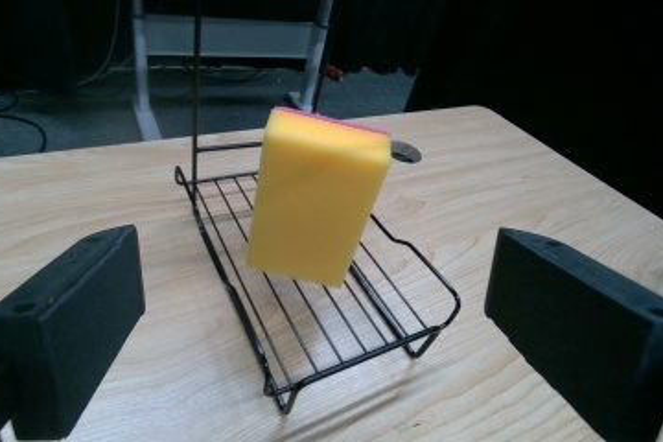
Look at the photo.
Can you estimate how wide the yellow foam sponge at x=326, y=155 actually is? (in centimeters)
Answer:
Around 6.4 cm, I'd say.
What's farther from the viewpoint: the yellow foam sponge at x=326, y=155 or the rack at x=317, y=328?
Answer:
That's the rack.
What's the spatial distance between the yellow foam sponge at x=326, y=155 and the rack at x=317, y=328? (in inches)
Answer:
roughly 5.5 in
